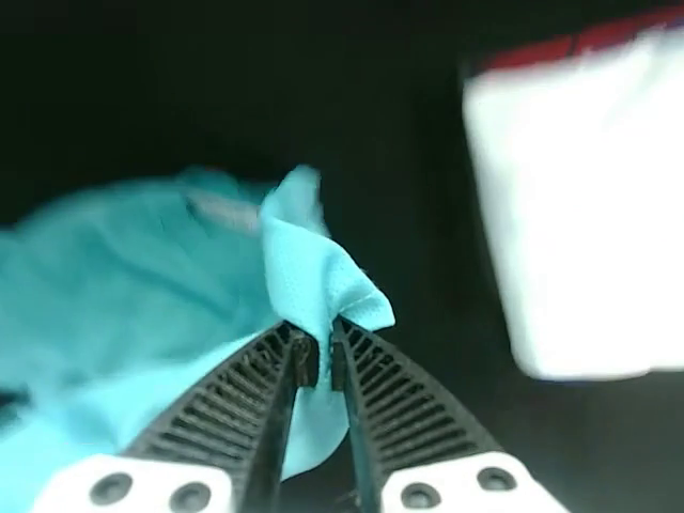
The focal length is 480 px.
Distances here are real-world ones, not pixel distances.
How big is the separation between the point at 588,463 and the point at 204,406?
0.854ft

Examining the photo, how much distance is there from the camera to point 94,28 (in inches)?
13.86

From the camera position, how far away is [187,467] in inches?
3.04

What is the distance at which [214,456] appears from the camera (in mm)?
85

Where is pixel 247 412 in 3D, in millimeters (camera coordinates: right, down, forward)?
(-23, 31, 98)

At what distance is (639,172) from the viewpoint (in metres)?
0.240

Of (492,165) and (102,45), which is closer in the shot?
(492,165)

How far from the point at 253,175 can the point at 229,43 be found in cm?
10.0

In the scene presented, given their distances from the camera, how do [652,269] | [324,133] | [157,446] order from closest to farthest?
[157,446]
[652,269]
[324,133]

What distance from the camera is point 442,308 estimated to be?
0.985 feet

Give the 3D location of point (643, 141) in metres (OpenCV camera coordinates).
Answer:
(0.143, -0.058, 0.242)

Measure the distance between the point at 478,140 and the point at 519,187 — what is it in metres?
0.034

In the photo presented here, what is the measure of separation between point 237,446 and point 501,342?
0.233 metres

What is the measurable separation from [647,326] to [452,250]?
11.4 centimetres

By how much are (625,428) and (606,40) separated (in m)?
0.243

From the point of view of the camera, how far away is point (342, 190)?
31.9 cm

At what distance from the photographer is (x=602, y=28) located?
12.51 inches

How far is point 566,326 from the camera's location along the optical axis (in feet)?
0.755

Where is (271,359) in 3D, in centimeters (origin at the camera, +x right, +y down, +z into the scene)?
(-2.1, 2.5, 11.8)

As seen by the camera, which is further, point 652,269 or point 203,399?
point 652,269

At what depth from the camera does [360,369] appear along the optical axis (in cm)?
11.7

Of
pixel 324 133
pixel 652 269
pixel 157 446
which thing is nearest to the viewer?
pixel 157 446
